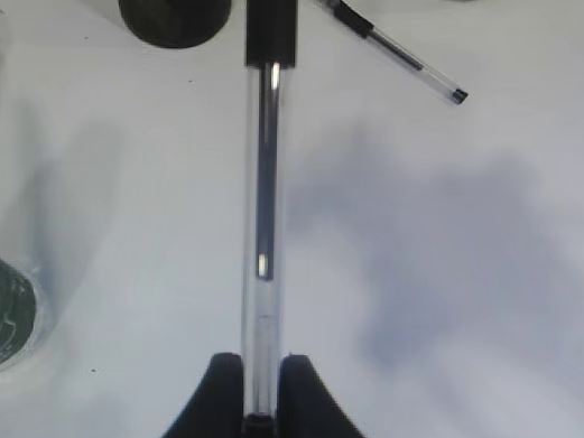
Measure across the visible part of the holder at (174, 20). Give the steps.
Physical span ≈ 6.9 cm
Edges: (124, 24), (224, 24)
Span in pixels = 224 − 124 = 100 px
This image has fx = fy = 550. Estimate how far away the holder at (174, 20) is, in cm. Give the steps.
Depth = focal length × physical span / span in pixels = 550 × 6.9 / 100 = 38.0 cm
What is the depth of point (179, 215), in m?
0.350
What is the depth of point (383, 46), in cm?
39.8
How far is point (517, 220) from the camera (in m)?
0.362
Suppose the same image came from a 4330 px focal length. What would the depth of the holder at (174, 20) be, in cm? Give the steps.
Depth = focal length × physical span / span in pixels = 4330 × 6.9 / 100 = 298.8 cm
